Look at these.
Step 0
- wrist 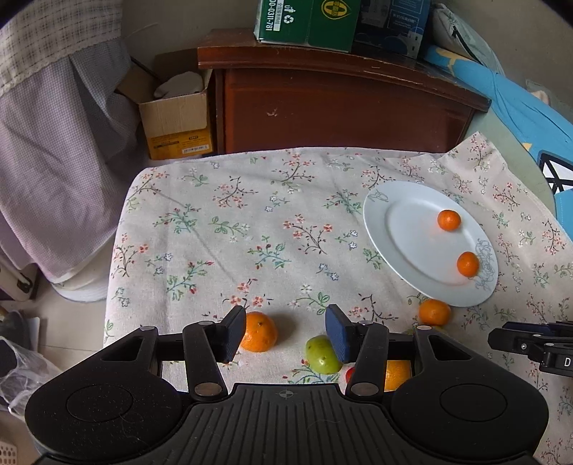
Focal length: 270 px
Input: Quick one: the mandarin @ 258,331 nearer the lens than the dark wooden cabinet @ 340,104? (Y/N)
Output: Y
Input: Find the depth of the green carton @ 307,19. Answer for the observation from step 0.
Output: 22.4 centimeters
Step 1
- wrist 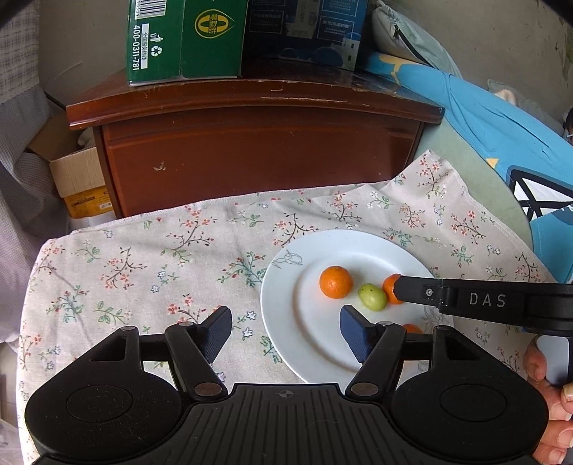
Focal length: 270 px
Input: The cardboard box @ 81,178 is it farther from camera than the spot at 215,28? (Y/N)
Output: Y
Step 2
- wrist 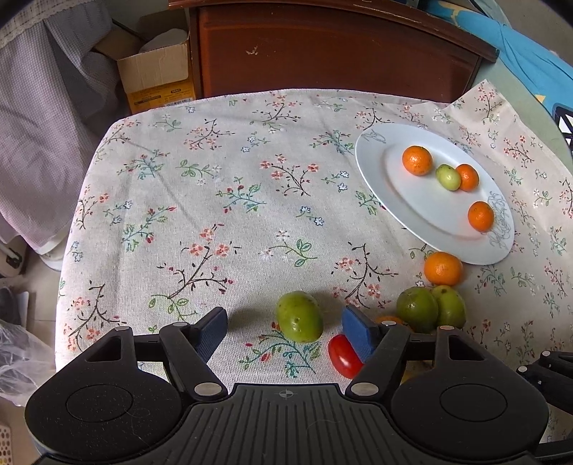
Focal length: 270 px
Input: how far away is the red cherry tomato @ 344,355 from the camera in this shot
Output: 14.5 centimeters
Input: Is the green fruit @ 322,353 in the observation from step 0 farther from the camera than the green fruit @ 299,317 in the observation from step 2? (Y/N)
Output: Y
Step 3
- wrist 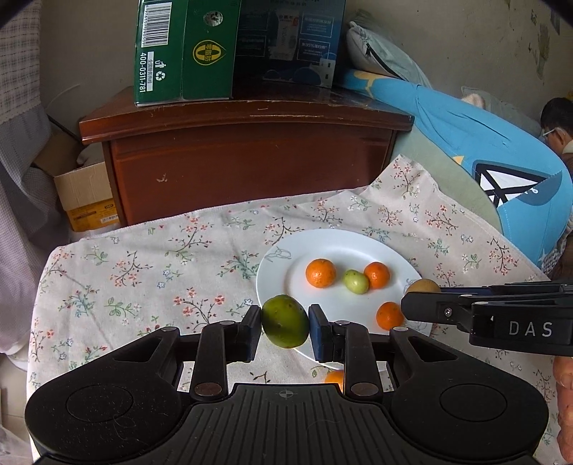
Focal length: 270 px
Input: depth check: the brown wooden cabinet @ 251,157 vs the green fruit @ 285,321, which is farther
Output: the brown wooden cabinet
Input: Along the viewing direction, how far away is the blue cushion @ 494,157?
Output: 27.0 centimeters
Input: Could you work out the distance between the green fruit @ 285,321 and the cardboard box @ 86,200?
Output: 45.1 centimeters
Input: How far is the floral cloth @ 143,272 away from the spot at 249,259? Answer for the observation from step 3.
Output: 13.1 centimeters
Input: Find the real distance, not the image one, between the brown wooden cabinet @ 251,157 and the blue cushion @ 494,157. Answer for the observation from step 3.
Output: 34.1 centimeters
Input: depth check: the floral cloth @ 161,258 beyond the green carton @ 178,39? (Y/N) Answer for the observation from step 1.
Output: Y
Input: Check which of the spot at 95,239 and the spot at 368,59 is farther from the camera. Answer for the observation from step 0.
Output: the spot at 95,239
